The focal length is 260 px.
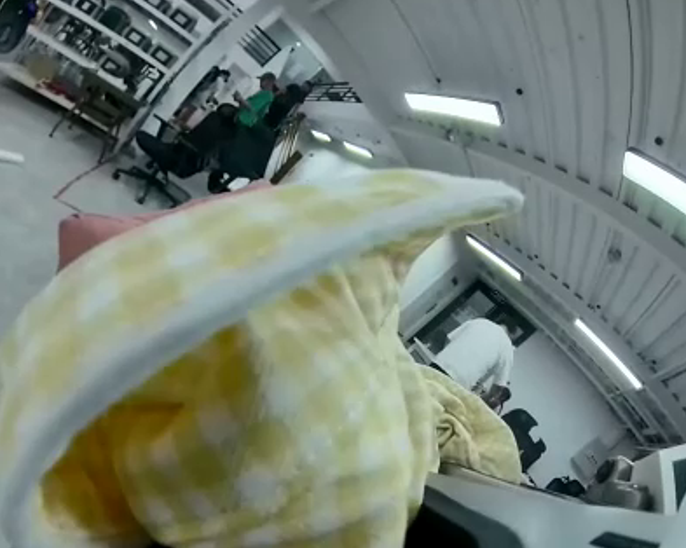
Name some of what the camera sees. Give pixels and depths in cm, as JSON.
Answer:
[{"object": "cloth", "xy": [246, 435], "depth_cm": 4.9}]

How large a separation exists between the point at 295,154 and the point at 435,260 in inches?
133.68

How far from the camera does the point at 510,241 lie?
3.960 metres

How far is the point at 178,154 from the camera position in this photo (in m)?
2.095

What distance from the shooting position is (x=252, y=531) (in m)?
0.041

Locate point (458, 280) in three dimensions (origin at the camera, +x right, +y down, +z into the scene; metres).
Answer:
(1.952, 0.053, 4.343)

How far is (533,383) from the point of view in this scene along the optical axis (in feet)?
11.743

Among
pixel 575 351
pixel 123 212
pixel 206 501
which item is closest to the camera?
pixel 206 501

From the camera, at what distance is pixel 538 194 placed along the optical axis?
2.647 meters

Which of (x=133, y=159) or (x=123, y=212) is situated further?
(x=133, y=159)

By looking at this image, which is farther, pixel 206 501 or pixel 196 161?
pixel 196 161

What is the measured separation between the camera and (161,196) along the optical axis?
92.20 inches

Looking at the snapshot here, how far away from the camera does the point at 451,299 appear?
174.98 inches

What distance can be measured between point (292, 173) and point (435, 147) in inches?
106.99

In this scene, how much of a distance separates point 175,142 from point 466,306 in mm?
4632

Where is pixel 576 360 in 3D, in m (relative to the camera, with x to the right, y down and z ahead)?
(3.836, 1.180, 3.334)

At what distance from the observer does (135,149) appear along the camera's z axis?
239.4 centimetres

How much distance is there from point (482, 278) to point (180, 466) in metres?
4.990
